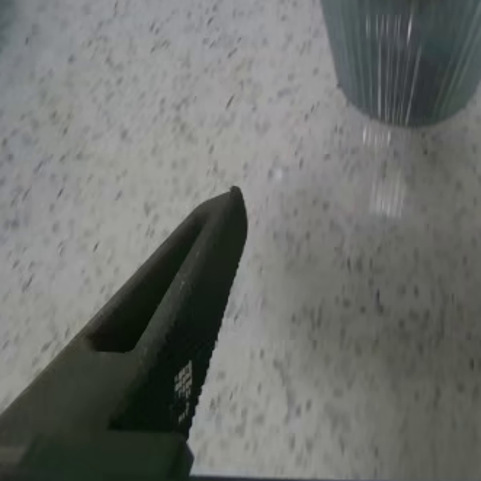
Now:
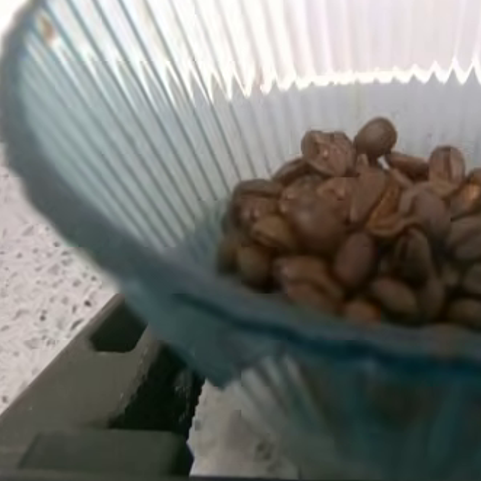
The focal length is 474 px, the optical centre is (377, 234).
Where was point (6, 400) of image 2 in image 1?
[181, 57]
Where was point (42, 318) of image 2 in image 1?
[189, 16]
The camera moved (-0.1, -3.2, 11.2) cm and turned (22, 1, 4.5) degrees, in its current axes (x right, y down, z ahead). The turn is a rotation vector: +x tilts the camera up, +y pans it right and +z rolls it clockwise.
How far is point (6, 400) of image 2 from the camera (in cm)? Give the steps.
Same point in image 1: (181, 57)
Lens distortion: too large to triangulate
Estimated depth ≈ 12.6 cm
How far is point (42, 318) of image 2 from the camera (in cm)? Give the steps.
Same point in image 1: (189, 16)
Lens distortion: small
With the camera's turn undone = (189, 16) rotated by (-22, -1, -4.5) degrees = (188, 225)
Shift in x = 188 - 42 = 146 px
Pixels from centre = 188 - 377 = -189 px
Depth = (focal length × move right - pixels from centre × move ahead) / shift = (474 × (-0.1) - (-189) × 11.2) / 146 = (-47.4 - (-2116.8)) / 146 = 2069.4 / 146 = 14.2 cm
